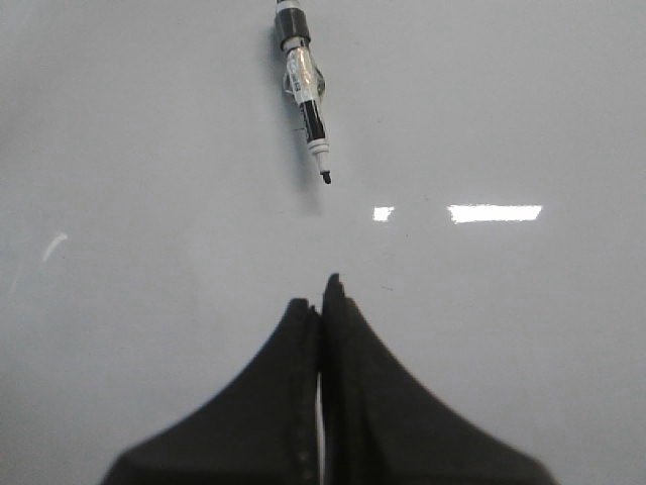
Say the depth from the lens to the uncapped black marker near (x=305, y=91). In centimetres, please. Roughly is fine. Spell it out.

Thirty-five centimetres.

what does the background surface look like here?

a smooth, glossy whitish-grey surface

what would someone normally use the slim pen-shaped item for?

It's normally used for writing or drawing.

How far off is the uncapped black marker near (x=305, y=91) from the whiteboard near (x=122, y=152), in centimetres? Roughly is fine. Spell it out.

Fifteen centimetres.

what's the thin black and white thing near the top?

It's a marker with its black tip exposed.

